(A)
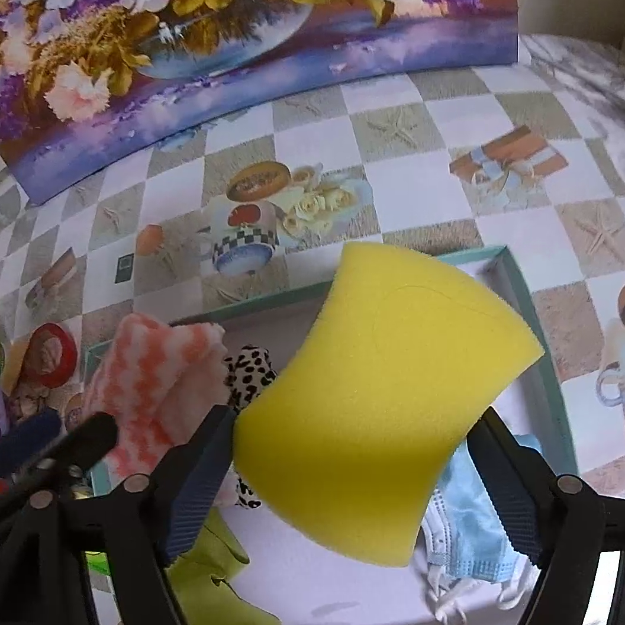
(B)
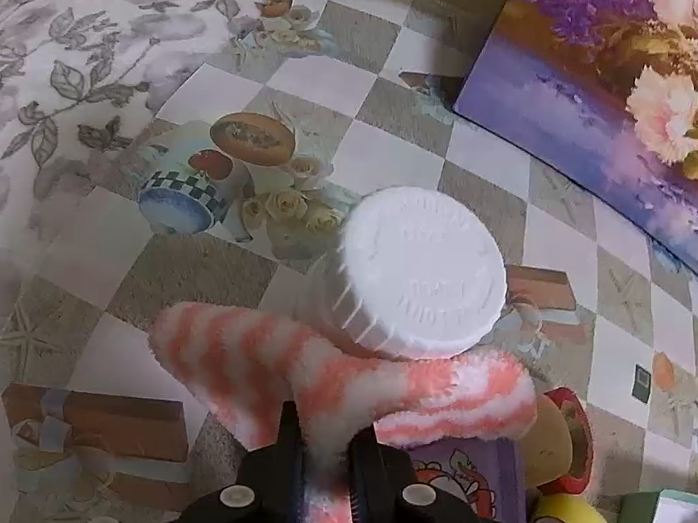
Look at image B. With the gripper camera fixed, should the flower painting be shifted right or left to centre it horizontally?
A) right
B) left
B
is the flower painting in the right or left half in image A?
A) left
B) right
A
